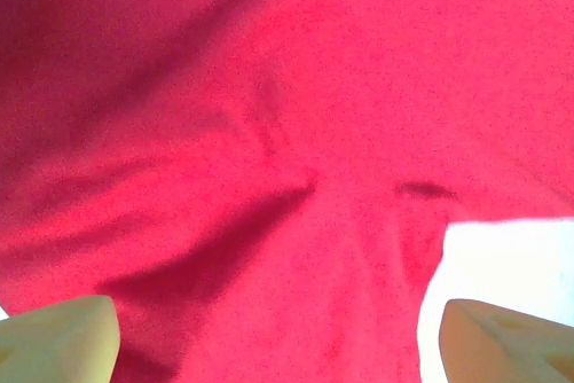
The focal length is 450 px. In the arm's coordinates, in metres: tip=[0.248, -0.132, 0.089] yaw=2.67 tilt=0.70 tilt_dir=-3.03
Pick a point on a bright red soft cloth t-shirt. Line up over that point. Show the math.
Bright red soft cloth t-shirt: at (217, 106)
Spot straight below the gripper: (152, 234)
Gap right in the image: about 0.026 m
Gap up in the image: about 0.045 m
Image right, in the arm's axes = (cos(yaw), sin(yaw)) = (cos(2.67), sin(2.67)) = (-0.891, 0.454)
Image up, in the arm's axes = (-sin(yaw), cos(yaw)) = (-0.454, -0.891)
Move = gap right * image right + gap up * image up = 0.026 * (-0.891, 0.454) + 0.045 * (-0.454, -0.891) = (-0.044, -0.028) m
New position = tip + move = (0.248, -0.132) + (-0.044, -0.028) = (0.204, -0.160) m
Length of the move = sqrt((-0.044)^2 + (-0.028)^2) = 0.052 m
Lined up to begin with (within 0.02 m)? 0.052 >= 0.02, so no
